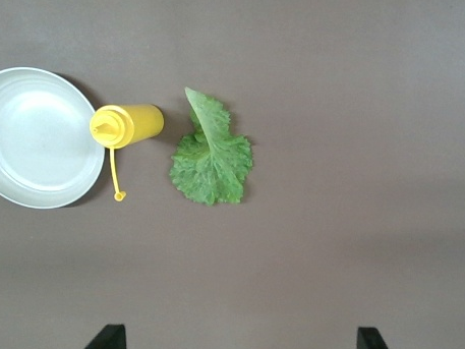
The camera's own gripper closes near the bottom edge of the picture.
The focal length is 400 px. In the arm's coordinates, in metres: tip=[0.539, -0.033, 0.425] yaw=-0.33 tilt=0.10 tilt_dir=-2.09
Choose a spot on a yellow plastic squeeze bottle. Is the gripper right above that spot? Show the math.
Yellow plastic squeeze bottle: pixel (118, 125)
Where the gripper would land: (265, 173)
Error right in the picture ≈ -0.152 m
Error up in the picture ≈ 0.078 m
Picture right, in the arm's axes = (cos(yaw), sin(yaw)) = (cos(-0.33), sin(-0.33)) = (0.946, -0.324)
Picture up, in the arm's axes = (-sin(yaw), cos(yaw)) = (0.324, 0.946)
Move = error right · picture right + error up · picture up = -0.152 · (0.946, -0.324) + 0.078 · (0.324, 0.946) = (-0.119, 0.123) m
New position = tip + move = (0.539, -0.033) + (-0.119, 0.123) = (0.420, 0.090) m
Distance to move = √((-0.119)² + 0.123²) = 0.171 m
Lined up (within 0.02 m)? 0.171 ≥ 0.02, so no
